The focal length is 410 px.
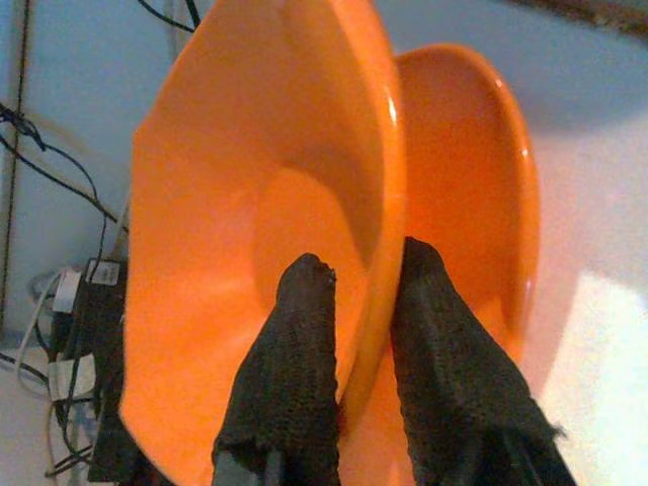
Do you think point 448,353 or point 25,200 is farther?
point 25,200

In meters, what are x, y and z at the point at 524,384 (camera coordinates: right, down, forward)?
(0.030, 0.021, 0.062)

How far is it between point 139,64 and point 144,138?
238 mm

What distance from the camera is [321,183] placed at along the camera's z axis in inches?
6.63

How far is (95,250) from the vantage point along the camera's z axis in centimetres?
53.9

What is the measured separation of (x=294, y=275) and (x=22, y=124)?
395mm

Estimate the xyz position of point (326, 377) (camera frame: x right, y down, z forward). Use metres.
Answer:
(0.000, 0.021, 0.065)

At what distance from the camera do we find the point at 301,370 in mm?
64

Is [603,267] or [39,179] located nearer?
[603,267]

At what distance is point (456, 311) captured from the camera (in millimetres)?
70

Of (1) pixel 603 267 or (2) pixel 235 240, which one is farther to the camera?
(2) pixel 235 240

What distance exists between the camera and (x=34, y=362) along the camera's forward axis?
552 millimetres

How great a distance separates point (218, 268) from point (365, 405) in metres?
0.174

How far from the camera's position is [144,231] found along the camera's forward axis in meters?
0.236

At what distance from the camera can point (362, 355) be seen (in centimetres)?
7.6

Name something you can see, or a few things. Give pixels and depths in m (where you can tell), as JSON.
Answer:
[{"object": "orange plate", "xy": [472, 182]}, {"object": "bowl", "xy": [263, 204], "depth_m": 0.212}]

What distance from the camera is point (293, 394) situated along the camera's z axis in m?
0.061

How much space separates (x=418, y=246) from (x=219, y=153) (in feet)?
0.526
